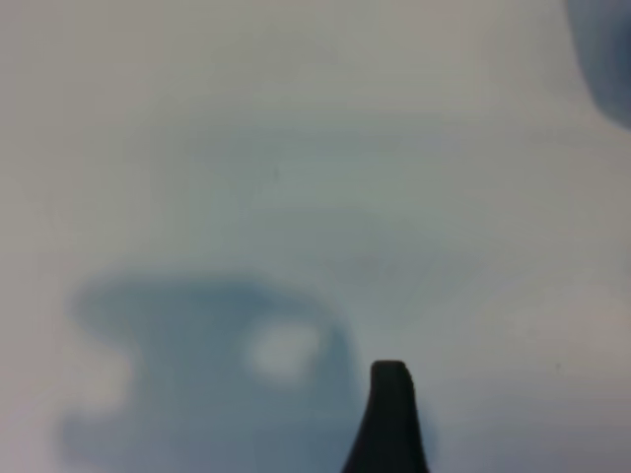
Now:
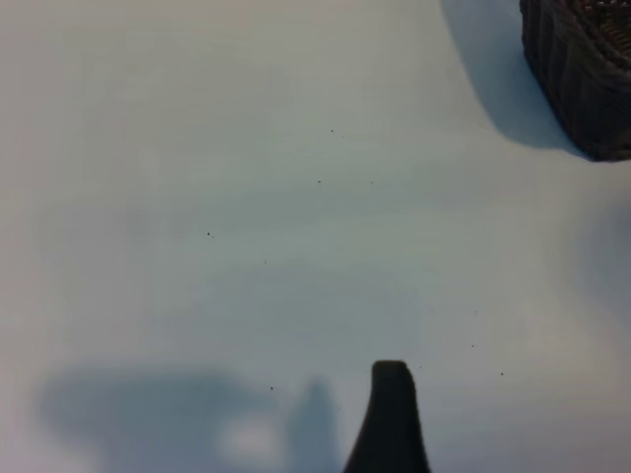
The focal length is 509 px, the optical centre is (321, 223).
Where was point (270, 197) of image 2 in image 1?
[331, 157]
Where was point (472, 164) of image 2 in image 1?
[555, 152]
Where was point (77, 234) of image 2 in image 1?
[131, 165]
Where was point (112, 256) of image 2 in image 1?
[164, 194]
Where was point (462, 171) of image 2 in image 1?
[542, 160]
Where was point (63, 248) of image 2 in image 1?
[116, 178]
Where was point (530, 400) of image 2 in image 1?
[572, 416]
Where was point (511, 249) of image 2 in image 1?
[580, 254]
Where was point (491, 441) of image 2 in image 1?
[522, 451]
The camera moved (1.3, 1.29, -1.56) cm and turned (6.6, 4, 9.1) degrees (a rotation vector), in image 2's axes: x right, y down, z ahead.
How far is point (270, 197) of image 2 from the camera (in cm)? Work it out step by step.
Same point in image 1: (331, 157)
Lens distortion: small
Corrected for the turn = (331, 157) rotated by (-6.6, -4, -9.1) degrees = (290, 218)
Parallax in y = 218 - 197 = 21 px
Pixels from centre = 218 - 223 = -5 px
Depth = (focal length × move down - pixels from centre × move ahead) / parallax = (509 × 1.29 - (-5) × (-1.56)) / 21 = (656.61 - 7.8) / 21 = 648.81 / 21 = 30.9 cm
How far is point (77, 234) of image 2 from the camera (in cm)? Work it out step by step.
Same point in image 1: (131, 165)
Lens distortion: small
Corrected for the turn = (131, 165) rotated by (-6.6, -4, -9.1) degrees = (88, 257)
Parallax in y = 257 - 234 = 23 px
Pixels from centre = 257 - 223 = 34 px
Depth = (focal length × move down - pixels from centre × move ahead) / parallax = (509 × 1.29 - 34 × (-1.56)) / 23 = (656.61 - (-53.04)) / 23 = 709.65 / 23 = 30.9 cm
